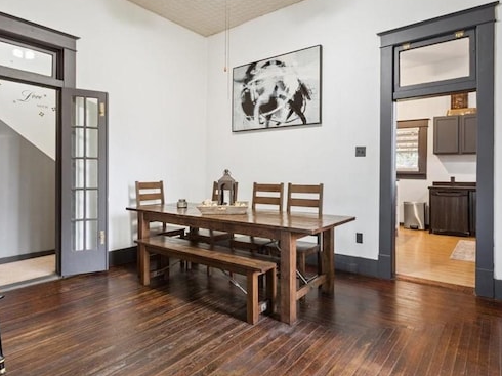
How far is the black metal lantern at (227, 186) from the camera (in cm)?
335.0
